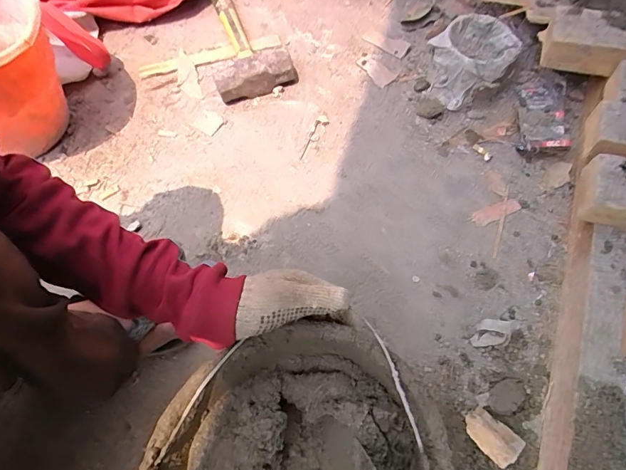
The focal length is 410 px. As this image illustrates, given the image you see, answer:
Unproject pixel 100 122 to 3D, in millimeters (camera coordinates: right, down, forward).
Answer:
(-336, -179, 678)

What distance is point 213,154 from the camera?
0.638 m

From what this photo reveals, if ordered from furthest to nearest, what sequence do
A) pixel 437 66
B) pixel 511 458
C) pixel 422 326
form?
pixel 437 66, pixel 422 326, pixel 511 458

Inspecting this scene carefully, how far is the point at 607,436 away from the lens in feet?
1.201

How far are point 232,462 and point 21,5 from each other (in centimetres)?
63.9

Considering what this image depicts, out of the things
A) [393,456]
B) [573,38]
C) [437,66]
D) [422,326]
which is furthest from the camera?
[437,66]

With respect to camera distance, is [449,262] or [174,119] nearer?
[449,262]

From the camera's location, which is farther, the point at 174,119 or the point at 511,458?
the point at 174,119

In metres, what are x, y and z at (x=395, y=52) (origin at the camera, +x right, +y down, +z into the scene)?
(0.140, -0.306, 0.689)

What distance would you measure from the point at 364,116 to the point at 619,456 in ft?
1.720

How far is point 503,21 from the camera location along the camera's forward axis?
634 mm

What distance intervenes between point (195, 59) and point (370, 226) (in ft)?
1.389

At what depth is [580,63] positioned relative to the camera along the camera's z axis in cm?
57.7

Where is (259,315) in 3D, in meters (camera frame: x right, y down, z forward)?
(-0.042, 0.063, 0.323)

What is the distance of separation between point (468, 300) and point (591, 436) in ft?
0.618

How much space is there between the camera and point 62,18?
682mm

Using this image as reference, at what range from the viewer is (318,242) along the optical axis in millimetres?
561

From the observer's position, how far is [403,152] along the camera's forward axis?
62.0cm

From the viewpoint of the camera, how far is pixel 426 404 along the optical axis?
1.031 ft

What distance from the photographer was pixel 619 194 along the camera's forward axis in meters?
0.435

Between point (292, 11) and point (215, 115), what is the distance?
261 millimetres

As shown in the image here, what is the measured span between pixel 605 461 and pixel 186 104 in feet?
2.322

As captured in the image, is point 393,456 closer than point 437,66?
Yes
